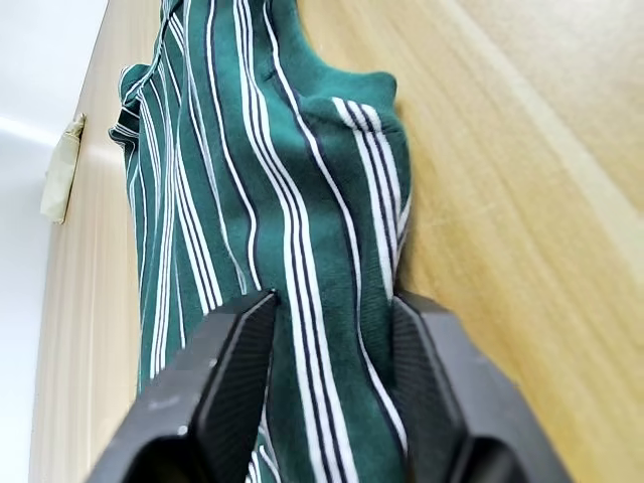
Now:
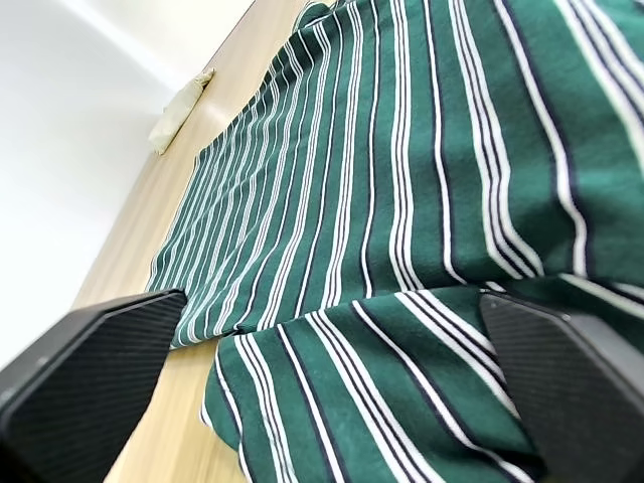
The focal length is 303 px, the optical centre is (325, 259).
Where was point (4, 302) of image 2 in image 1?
out of view
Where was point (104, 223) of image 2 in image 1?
[30, 319]
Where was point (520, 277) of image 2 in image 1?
moved
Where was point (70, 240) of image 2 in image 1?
[2, 352]
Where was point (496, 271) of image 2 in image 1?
moved
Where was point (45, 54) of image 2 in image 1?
out of view
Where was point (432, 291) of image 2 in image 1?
moved
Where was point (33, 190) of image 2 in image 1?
out of view
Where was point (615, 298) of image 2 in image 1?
moved
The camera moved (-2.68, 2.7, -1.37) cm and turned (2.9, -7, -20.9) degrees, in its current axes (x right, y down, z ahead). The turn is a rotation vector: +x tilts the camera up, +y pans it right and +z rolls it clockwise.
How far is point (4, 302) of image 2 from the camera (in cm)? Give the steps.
Same point in image 1: out of view, so can't triangulate
Depth by eye ≈ 53.1 cm
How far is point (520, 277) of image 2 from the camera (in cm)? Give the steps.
Same point in image 1: it moved, so can't triangulate
Depth by eye ≈ 8.6 cm
